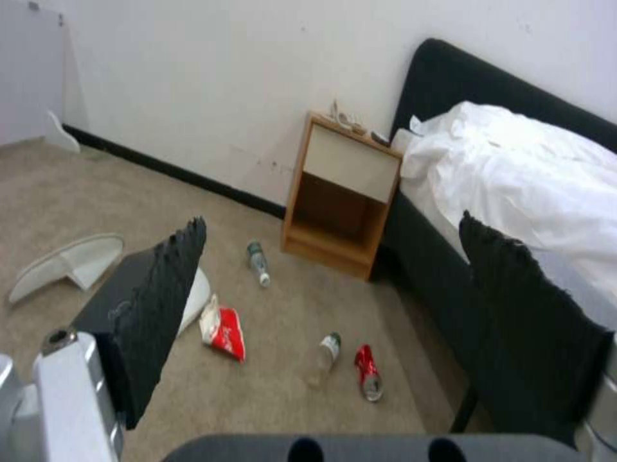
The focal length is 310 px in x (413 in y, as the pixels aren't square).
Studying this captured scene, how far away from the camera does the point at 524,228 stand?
25.06 inches

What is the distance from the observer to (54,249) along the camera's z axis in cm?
85.0

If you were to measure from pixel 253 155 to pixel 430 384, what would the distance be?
3.536 ft

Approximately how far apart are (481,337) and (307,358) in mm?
443

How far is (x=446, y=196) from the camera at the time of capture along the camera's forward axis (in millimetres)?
899

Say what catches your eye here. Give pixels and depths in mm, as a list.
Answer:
- white-sheeted bed (533, 187): 643 mm

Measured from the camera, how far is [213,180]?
1.55 m

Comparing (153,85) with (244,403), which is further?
(153,85)

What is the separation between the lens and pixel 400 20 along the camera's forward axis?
1.40m

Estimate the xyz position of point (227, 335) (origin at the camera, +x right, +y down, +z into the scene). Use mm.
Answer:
(-207, 195, 783)

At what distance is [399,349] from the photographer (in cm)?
103.8

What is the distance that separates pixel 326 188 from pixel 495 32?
3.108 feet

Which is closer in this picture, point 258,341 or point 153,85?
point 258,341

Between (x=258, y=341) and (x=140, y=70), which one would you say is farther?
(x=140, y=70)

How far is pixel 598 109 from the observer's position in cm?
152.4

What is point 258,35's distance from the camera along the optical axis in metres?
1.40

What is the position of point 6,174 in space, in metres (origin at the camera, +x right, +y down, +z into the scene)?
(-1.033, -0.149, 1.049)

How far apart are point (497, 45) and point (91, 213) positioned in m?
1.77
